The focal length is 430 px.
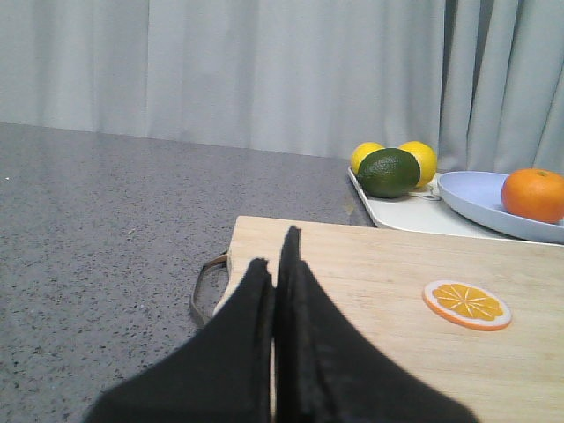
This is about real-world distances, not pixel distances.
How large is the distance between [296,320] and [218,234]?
33.0 cm

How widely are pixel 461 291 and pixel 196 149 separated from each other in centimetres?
51.8

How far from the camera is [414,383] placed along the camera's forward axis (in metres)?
0.062

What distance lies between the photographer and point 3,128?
72.4cm

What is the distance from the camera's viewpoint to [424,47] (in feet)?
2.357

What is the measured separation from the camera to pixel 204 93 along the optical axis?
73.1cm

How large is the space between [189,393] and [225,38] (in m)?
0.704

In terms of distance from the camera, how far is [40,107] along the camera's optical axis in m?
0.728

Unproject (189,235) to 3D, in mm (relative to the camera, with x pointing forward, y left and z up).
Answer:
(400, 86, -40)

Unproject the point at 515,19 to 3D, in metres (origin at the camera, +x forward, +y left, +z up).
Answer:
(0.696, -0.371, 0.275)

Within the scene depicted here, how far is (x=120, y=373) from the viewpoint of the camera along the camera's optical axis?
9.00 inches

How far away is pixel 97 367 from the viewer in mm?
231

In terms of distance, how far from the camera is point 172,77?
717mm

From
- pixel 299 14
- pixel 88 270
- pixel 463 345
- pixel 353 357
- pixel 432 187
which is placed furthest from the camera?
pixel 299 14

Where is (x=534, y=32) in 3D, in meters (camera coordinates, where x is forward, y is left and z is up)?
(0.702, -0.406, 0.258)

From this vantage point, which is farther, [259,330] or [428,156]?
[428,156]

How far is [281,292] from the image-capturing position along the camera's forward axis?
11.2 centimetres

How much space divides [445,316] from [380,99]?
528 mm

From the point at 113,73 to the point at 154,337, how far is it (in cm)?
56.9

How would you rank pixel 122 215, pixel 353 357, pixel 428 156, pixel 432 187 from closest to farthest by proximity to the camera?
pixel 353 357 < pixel 122 215 < pixel 428 156 < pixel 432 187

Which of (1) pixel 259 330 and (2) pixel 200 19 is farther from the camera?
(2) pixel 200 19

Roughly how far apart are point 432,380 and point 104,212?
1.099ft
